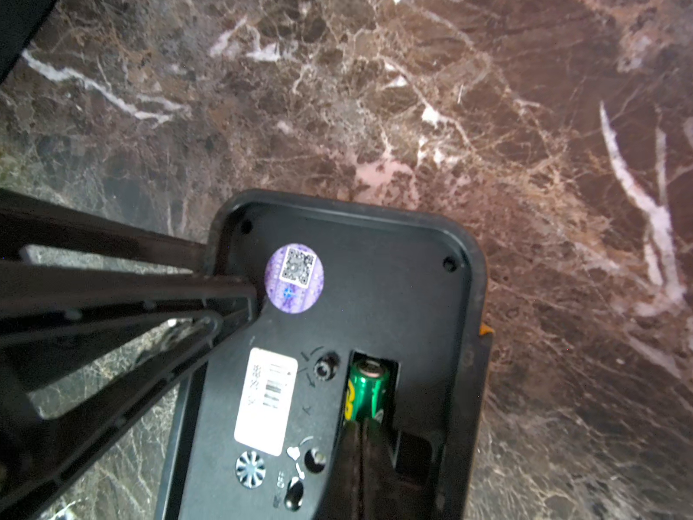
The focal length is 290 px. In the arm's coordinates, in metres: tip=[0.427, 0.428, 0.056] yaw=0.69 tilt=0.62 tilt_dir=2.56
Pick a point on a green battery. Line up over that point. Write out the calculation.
Green battery: pixel (366, 387)
Spot straight below the gripper: (377, 398)
Gap right in the image ≈ 0.003 m
Gap up in the image ≈ 0.014 m
Image right, in the arm's axes = (cos(yaw), sin(yaw)) = (cos(0.69), sin(0.69)) = (0.771, 0.637)
Image up, in the arm's axes = (-sin(yaw), cos(yaw)) = (-0.637, 0.771)
Move = gap right × image right + gap up × image up = 0.003 × (0.771, 0.637) + 0.014 × (-0.637, 0.771) = (-0.007, 0.013) m
Target = tip + move = (0.427, 0.428) + (-0.007, 0.013) = (0.420, 0.441) m
Distance to move = √((-0.007)² + 0.013²) = 0.015 m
Lined up already (within 0.02 m)? 0.015 < 0.02, so yes
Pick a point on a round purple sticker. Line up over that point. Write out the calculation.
Round purple sticker: pixel (293, 278)
Spot straight below the gripper: (377, 398)
Gap right in the image ≈ -0.024 m
Gap up in the image ≈ 0.048 m
Image right, in the arm's axes = (cos(yaw), sin(yaw)) = (cos(0.69), sin(0.69)) = (0.771, 0.637)
Image up, in the arm's axes = (-sin(yaw), cos(yaw)) = (-0.637, 0.771)
Move = gap right × image right + gap up × image up = -0.024 × (0.771, 0.637) + 0.048 × (-0.637, 0.771) = (-0.049, 0.022) m
Target = tip + move = (0.427, 0.428) + (-0.049, 0.022) = (0.378, 0.450) m
Distance to move = √((-0.049)² + 0.022²) = 0.054 m
Lined up already (within 0.02 m)? 0.054 ≥ 0.02, so no
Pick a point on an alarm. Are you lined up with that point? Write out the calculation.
Alarm: pixel (374, 278)
Spot straight below the gripper: (377, 398)
Gap right in the image ≈ 0.005 m
Gap up in the image ≈ 0.047 m
Image right, in the arm's axes = (cos(yaw), sin(yaw)) = (cos(0.69), sin(0.69)) = (0.771, 0.637)
Image up, in the arm's axes = (-sin(yaw), cos(yaw)) = (-0.637, 0.771)
Move = gap right × image right + gap up × image up = 0.005 × (0.771, 0.637) + 0.047 × (-0.637, 0.771) = (-0.026, 0.039) m
Target = tip + move = (0.427, 0.428) + (-0.026, 0.039) = (0.401, 0.467) m
Distance to move = √((-0.026)² + 0.039²) = 0.047 m
Lined up (within 0.02 m)? 0.047 ≥ 0.02, so no
